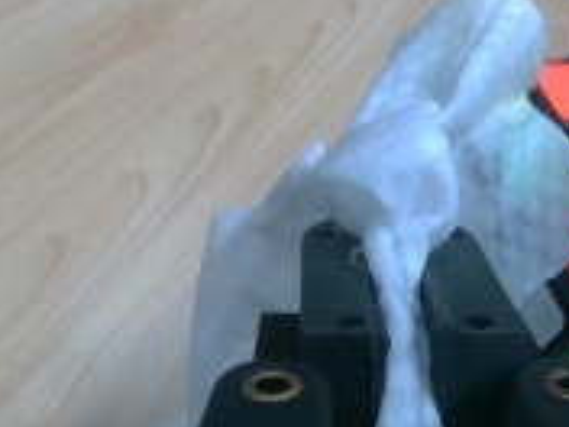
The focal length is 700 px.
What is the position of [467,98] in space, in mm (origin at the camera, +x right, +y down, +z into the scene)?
(30, -19, 114)

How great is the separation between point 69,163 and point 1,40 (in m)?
0.081

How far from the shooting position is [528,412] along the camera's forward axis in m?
0.067

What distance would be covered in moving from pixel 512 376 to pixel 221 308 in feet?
0.212

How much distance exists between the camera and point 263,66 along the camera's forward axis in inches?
12.96

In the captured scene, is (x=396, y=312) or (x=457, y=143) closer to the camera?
(x=396, y=312)

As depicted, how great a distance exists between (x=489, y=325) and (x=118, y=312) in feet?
0.572

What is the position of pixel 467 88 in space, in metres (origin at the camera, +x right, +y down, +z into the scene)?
(0.030, -0.020, 0.115)

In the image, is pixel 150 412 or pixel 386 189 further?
pixel 150 412

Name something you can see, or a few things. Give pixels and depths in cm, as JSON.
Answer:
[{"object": "wipe", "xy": [441, 169], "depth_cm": 9.9}]

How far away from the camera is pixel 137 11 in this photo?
0.343 metres

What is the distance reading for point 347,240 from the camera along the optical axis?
102 mm

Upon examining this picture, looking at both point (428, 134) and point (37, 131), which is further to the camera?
point (37, 131)

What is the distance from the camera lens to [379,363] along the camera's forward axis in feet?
0.273

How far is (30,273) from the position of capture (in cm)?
24.0

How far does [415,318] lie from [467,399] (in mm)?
15

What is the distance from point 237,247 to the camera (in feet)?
0.416

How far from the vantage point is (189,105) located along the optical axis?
12.02 inches
